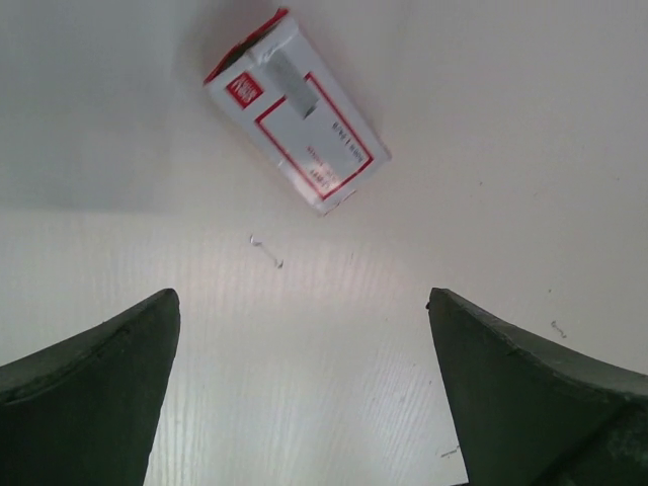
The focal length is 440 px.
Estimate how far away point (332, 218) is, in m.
0.198
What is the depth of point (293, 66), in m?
0.159
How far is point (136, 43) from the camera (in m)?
0.146
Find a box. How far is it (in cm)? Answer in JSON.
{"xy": [272, 86], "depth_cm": 16.0}
